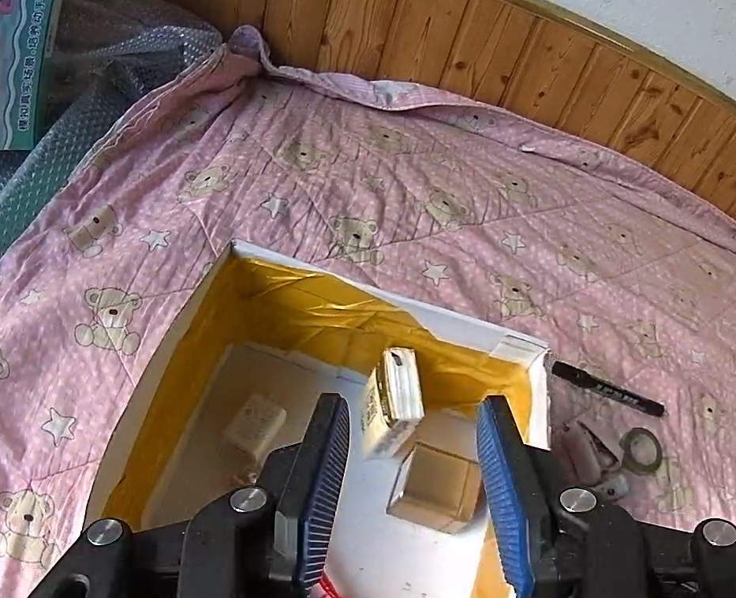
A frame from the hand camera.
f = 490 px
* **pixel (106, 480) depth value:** 20.6 cm
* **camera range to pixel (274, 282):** 31.9 cm
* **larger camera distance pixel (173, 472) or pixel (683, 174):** pixel (683, 174)
